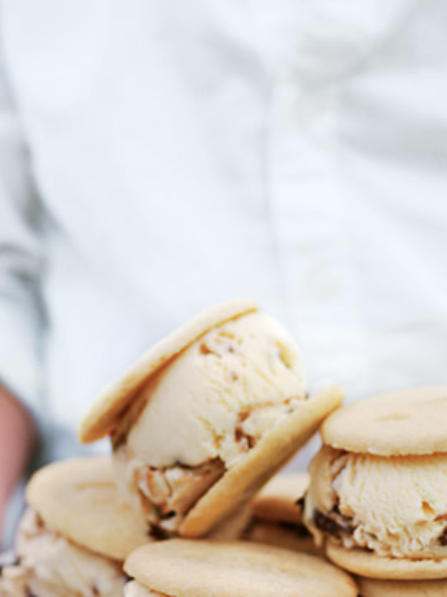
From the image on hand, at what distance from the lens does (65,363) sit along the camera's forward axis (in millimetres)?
958

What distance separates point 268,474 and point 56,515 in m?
0.13

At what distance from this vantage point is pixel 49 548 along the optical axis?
30.0 inches

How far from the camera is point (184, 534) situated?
72 cm

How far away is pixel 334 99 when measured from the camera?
884mm

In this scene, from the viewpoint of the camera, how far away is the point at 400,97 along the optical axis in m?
0.88

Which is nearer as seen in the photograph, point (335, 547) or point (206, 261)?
point (335, 547)

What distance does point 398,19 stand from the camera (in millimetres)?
874

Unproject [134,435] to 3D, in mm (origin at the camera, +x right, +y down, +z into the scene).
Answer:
(-50, 77, 729)

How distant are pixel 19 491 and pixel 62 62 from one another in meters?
0.32

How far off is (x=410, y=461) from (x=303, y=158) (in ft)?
0.86

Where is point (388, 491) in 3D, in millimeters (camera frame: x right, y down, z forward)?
(89, 104, 697)

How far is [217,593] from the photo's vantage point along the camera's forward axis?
654 mm

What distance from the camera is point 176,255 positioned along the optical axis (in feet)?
2.95

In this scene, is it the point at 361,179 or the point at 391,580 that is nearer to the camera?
the point at 391,580

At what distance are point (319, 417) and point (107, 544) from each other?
146 millimetres

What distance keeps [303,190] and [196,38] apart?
0.43ft

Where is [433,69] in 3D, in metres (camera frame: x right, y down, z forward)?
(0.14, -0.16, 0.90)

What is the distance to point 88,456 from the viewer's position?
0.92m

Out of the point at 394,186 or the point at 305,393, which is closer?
the point at 305,393

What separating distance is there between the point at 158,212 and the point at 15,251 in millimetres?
174
